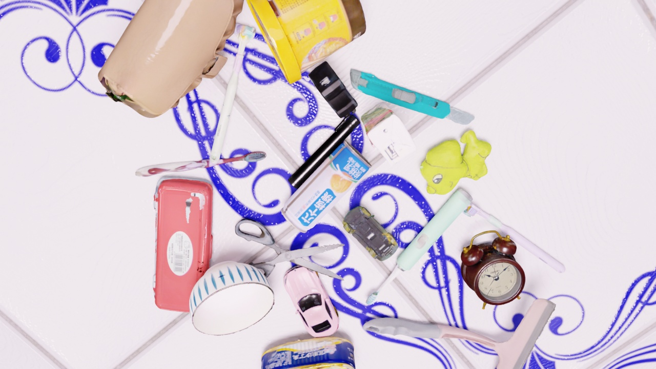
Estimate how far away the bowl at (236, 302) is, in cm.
66.3
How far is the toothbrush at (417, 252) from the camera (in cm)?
69.8
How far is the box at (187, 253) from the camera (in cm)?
68.7
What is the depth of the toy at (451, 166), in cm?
66.4
